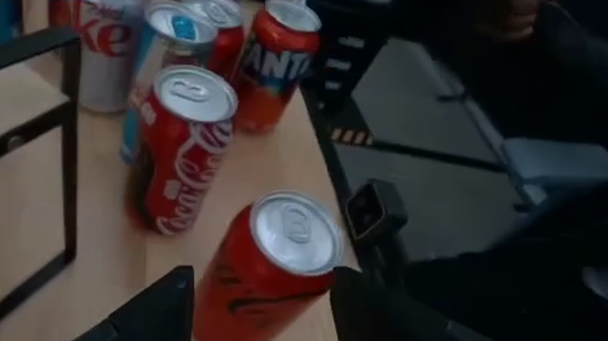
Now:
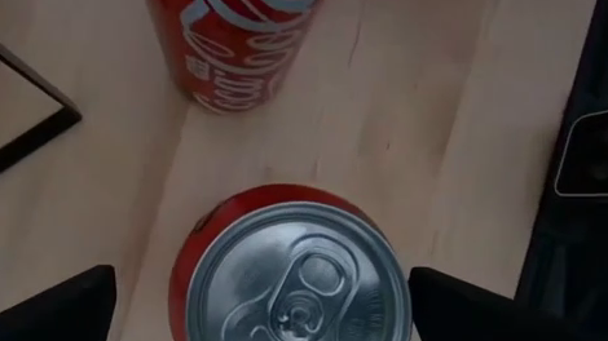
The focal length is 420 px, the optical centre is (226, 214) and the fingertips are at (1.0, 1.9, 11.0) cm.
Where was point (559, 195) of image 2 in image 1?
[356, 239]
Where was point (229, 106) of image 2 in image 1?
[177, 225]
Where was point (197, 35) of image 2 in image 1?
[184, 160]
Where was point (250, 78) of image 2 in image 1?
[198, 192]
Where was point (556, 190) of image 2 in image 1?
[355, 236]
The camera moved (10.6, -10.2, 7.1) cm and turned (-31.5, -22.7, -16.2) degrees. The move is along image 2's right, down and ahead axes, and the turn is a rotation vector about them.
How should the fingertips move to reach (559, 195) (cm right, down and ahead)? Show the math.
Match in image 1: (356, 239)
Lens distortion: small
With the camera's turn undone = (356, 239) rotated by (31.5, 22.7, 16.2) degrees = (632, 47)
Shift in y = 47 - 195 = -148 px
Pixels from centre = 47 - 214 = -167 px
Depth = (focal length * move down - pixels from centre * move ahead) / shift = (420 * (-10.2) - (-167) * 7.1) / (-148) = (-4284 - (-1185.7)) / (-148) = -3098.3 / (-148) = 20.9 cm
Right of the camera ≈ 16.8 cm
Down from the camera ≈ -0.9 cm
Offset = (right, down, depth) - fingertips = (16.8, -0.9, 20.9) - (1.0, 1.9, 11.0) = (15.8, -2.8, 9.9) cm
If I closed now, would that point be between the fingertips? no
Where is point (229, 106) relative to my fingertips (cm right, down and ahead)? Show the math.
Match in image 1: (177, 225)
Lens distortion: small
With the camera's turn undone = (177, 225) rotated by (31.5, 22.7, 16.2) degrees = (392, -24)
Shift in x = 392 - 229 = 163 px
Pixels from centre = 392 - 226 = 166 px
Depth = (focal length * move right - pixels from centre * move ahead) / shift = (420 * 10.6 - 166 * 7.1) / 163 = (4452 - 1178.6) / 163 = 3273.4 / 163 = 20.1 cm
Right of the camera = (x - centre x) * depth / focal length = (229 - 226) * 20.1 / 420 = 0.1 cm
Down from the camera = (y - centre y) * depth / focal length = (106 - 214) * 20.1 / 420 = -5.2 cm
Offset = (right, down, depth) - fingertips = (0.1, -5.2, 20.1) - (1.0, 1.9, 11.0) = (-0.9, -7.1, 9.1) cm
If I closed now, would that point be between the fingertips? no
